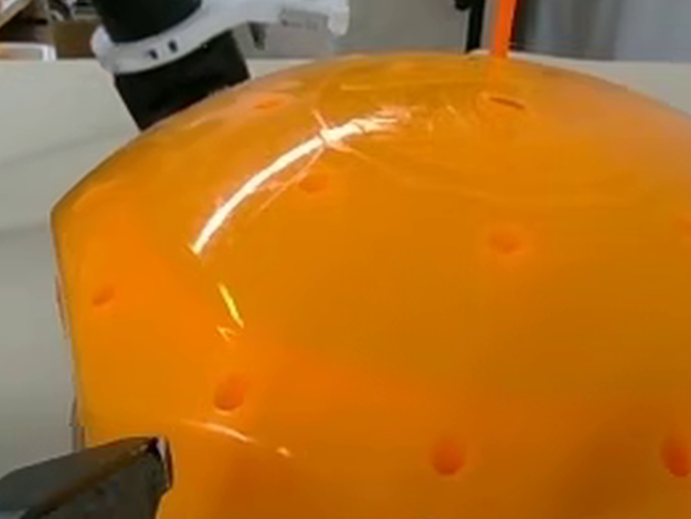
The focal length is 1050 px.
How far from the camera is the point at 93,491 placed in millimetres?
86

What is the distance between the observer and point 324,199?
0.153 metres

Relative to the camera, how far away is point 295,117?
0.172 metres

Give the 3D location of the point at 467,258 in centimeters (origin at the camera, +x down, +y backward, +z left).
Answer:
(0.0, -14.1, -1.6)

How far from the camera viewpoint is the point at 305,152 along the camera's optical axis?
0.162m

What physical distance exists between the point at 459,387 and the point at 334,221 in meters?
0.033

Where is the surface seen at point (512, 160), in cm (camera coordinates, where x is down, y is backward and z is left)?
(-1.5, -15.8, -2.5)

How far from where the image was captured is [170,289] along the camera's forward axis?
148 mm

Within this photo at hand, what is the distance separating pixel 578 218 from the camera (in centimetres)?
14.7

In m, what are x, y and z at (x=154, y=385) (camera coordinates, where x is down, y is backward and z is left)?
(0.017, -0.140, 0.025)

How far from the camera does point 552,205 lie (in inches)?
5.84

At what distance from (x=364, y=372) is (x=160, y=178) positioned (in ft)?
0.176

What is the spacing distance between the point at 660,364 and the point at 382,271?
0.038 meters

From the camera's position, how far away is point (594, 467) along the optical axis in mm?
124

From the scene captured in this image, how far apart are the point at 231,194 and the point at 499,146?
0.133 ft

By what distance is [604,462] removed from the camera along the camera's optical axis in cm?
12.5

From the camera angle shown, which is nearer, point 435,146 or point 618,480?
point 618,480

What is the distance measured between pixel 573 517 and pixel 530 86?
0.279 ft
